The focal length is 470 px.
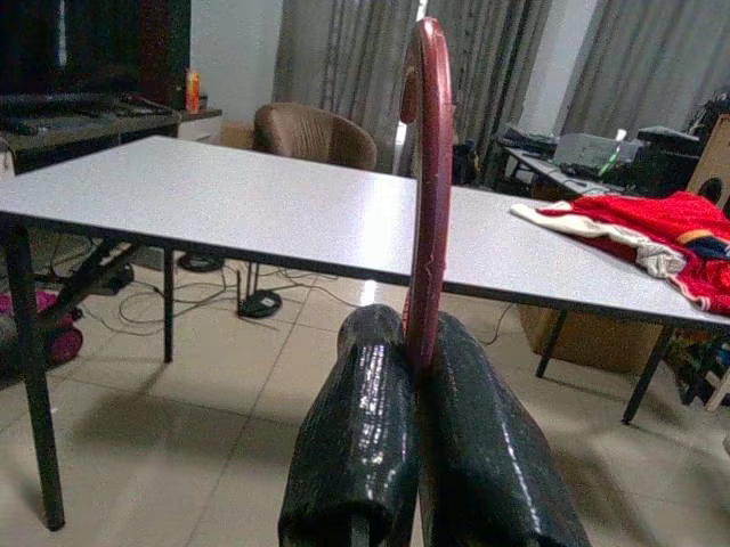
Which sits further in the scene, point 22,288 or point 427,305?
point 22,288

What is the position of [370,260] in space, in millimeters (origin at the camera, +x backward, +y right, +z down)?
(-688, 2, -20)

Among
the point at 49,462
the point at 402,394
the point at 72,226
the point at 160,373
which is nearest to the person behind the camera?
the point at 402,394

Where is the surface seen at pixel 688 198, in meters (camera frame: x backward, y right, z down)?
(-1.073, 0.750, -0.177)

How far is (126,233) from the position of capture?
25.31 inches

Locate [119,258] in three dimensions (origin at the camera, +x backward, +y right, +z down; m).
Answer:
(-0.985, -0.537, -0.034)

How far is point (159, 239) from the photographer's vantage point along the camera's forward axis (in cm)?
64.4

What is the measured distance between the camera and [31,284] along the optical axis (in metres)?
0.74

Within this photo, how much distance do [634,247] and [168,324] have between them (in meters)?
1.21

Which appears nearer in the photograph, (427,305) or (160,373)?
(427,305)

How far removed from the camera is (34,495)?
973mm

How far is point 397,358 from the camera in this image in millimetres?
70

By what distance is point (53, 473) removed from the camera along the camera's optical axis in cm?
87.0

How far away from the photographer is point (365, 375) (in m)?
0.07

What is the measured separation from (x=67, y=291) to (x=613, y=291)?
97.4 centimetres

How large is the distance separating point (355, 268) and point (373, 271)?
0.03 metres

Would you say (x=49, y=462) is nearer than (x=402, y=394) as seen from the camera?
No

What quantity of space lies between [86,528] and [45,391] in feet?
1.06

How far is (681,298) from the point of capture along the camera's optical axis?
2.595 feet

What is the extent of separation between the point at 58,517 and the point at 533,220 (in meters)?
1.18

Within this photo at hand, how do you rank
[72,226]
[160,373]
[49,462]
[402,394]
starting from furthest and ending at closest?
1. [160,373]
2. [49,462]
3. [72,226]
4. [402,394]

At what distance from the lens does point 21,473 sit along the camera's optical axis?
101.1 centimetres

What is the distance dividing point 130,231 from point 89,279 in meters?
0.34
